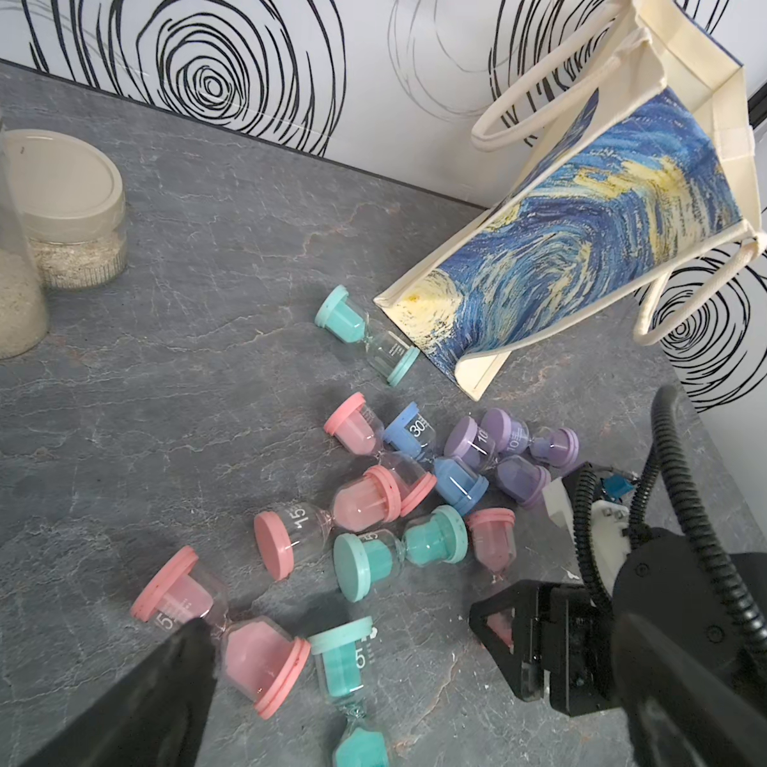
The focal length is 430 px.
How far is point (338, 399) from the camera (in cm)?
40.2
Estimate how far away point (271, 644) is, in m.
0.266
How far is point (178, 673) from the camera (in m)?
0.080
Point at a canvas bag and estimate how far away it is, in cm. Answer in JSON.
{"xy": [635, 190], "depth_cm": 33.8}
